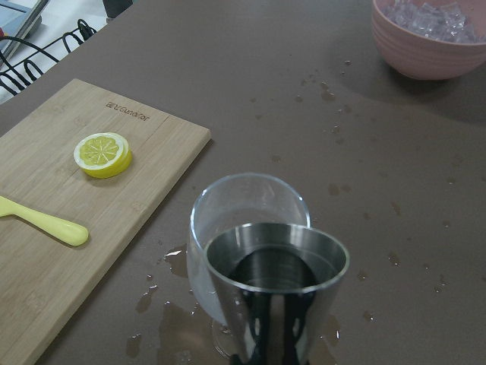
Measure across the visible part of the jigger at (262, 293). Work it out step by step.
Physical span ≈ 4.8 cm
Edges: (217, 293), (336, 293)
Apparent span = 336 − 217 = 119 px
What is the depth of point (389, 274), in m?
0.368
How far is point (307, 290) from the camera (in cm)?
13.0
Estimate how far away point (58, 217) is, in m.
0.389
